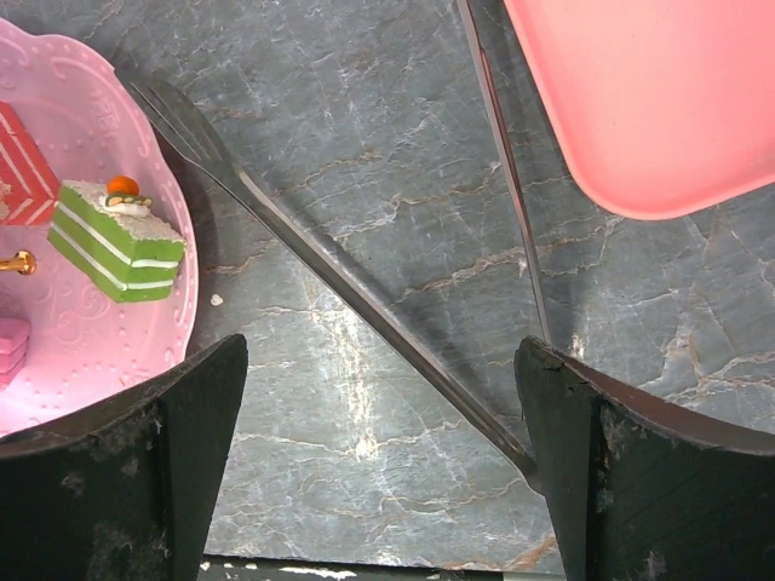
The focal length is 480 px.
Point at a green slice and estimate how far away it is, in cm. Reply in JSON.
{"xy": [115, 236], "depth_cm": 21.3}
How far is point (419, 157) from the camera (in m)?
0.22
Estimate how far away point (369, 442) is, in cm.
24.3
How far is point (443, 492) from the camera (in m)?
0.24
